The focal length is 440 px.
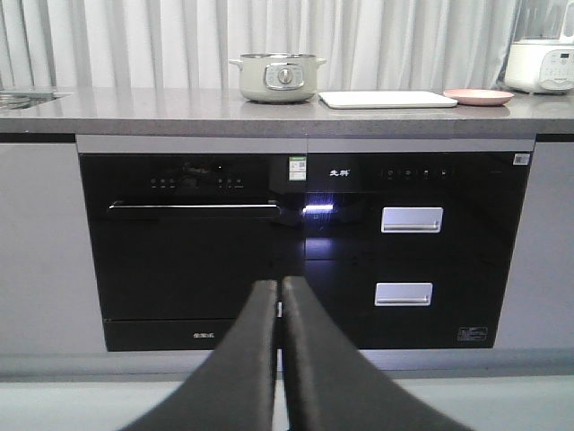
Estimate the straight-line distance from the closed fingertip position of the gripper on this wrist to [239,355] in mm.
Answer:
41

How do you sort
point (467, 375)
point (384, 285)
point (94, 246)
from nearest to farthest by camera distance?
1. point (94, 246)
2. point (384, 285)
3. point (467, 375)

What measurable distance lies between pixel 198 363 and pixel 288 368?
137.3 centimetres

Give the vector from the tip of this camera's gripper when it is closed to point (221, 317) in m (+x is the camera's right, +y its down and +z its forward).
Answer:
(-0.164, 0.324, 1.192)

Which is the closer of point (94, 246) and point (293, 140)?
point (293, 140)

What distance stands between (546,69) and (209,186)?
1187 mm

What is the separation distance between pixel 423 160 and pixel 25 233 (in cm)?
107.1

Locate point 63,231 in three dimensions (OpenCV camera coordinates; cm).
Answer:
(-57.1, 9.0, 119.3)

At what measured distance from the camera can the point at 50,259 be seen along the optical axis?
1.220 m

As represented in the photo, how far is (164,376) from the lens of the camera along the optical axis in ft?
4.545

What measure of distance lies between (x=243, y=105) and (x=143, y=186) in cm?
37.2

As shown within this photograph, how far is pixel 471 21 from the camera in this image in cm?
164.4

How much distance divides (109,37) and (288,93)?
799 mm

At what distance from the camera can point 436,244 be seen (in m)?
1.252

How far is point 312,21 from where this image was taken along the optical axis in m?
1.628

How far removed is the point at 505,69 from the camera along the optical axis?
1.667 meters

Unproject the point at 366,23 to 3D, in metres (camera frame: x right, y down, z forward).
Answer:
(0.322, -0.629, 1.621)

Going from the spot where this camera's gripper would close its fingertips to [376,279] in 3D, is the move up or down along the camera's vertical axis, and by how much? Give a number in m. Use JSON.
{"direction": "down", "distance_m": 0.208}

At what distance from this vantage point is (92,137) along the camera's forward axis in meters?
1.114

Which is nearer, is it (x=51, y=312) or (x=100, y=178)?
(x=100, y=178)

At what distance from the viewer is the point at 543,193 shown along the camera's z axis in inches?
47.21

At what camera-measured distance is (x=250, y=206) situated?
1.172 m

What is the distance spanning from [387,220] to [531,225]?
397 millimetres

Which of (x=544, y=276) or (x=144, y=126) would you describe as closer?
(x=144, y=126)

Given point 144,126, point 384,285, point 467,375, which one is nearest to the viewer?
point 144,126

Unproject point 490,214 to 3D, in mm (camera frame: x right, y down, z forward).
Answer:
(580, 46, 1222)

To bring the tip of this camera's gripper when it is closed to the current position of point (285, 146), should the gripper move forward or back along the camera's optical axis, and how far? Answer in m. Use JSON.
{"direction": "forward", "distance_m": 1.021}
